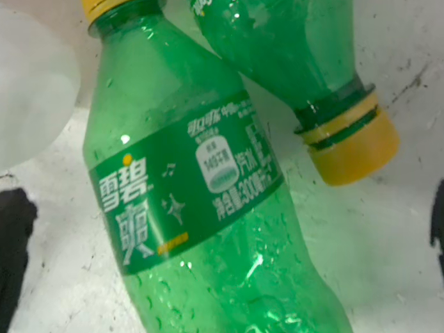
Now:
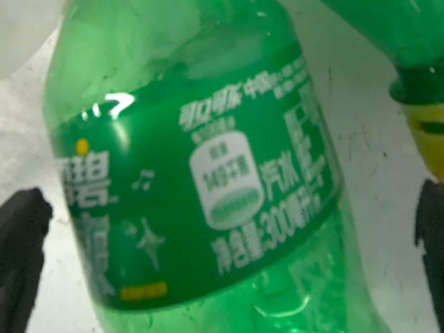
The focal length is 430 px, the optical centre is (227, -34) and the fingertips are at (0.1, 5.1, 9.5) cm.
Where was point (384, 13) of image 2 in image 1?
[277, 75]
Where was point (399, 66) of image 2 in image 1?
[294, 109]
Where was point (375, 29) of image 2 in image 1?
[275, 86]
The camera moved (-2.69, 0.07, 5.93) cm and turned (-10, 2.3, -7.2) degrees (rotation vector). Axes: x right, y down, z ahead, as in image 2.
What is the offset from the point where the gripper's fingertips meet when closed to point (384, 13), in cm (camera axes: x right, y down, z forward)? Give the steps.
In image 1: (277, 75)
Lens distortion: small
With the camera's turn undone = (277, 75) rotated by (10, -2.3, 7.2) degrees = (249, 2)
Parallax in x = 249 − 384 = -135 px
Pixels from centre = 249 − 227 = 22 px
Depth = (focal length × move right − pixels from centre × move ahead) / parallax = (430 × (-2.69) − 22 × 5.93) / (-135) = (-1156.7 − 130.46) / (-135) = -1287.16 / (-135) = 9.5 cm
Right of the camera = (x − centre x) × depth / focal length = (384 − 227) × 9.5 / 430 = 3.5 cm
Down from the camera = (y − centre y) × depth / focal length = (13 − (-34)) × 9.5 / 430 = 1.0 cm
Offset = (right, down, depth) − fingertips = (3.5, 1.0, 9.5) − (0.1, 5.1, 9.5) = (3.4, -4.1, 0.0) cm
If I closed now, would that point be between the fingertips? no
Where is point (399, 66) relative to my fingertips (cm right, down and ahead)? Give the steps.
In image 1: (294, 109)
Lens distortion: small
With the camera's turn undone = (294, 109) rotated by (10, -2.3, 7.2) degrees = (261, 35)
Parallax in x = 261 − 399 = -138 px
Pixels from centre = 261 − 227 = 34 px
Depth = (focal length × move right − pixels from centre × move ahead) / parallax = (430 × (-2.69) − 34 × 5.93) / (-138) = (-1156.7 − 201.62) / (-138) = -1358.32 / (-138) = 9.8 cm
Right of the camera ≈ 4.0 cm
Down from the camera ≈ 2.1 cm
Offset = (right, down, depth) − fingertips = (4.0, 2.1, 9.8) − (0.1, 5.1, 9.5) = (3.9, -3.0, 0.3) cm
If I closed now, would that point be between the fingertips? no
